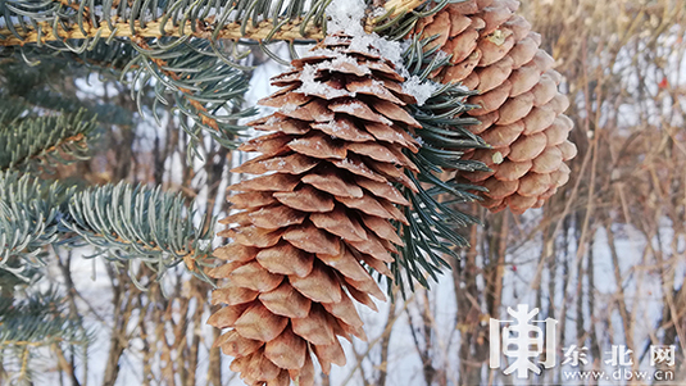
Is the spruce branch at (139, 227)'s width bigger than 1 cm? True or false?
true
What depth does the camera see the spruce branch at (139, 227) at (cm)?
about 22.1 cm
